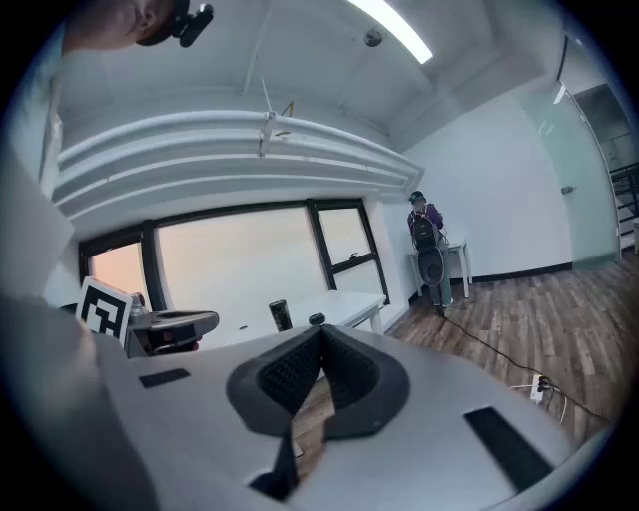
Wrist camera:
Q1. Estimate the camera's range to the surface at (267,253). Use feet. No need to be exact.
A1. Approx. 5 feet

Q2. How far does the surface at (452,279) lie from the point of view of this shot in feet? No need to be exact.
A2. Approx. 7 feet

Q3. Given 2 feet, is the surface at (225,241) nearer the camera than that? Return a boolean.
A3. False

